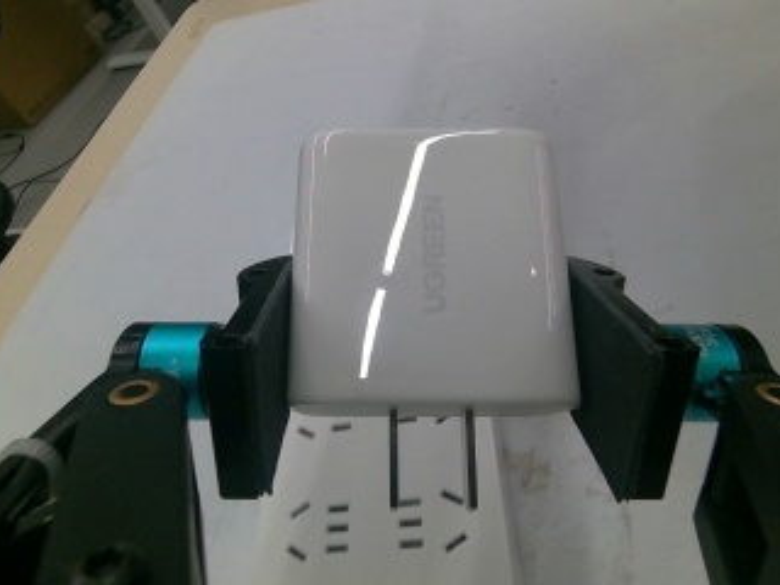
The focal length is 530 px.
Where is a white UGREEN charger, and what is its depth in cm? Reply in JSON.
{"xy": [432, 305], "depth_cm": 9.4}
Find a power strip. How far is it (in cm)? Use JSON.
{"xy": [337, 537], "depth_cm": 17.5}
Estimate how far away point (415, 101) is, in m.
0.351
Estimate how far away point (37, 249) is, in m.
0.401
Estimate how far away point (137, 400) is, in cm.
6.9
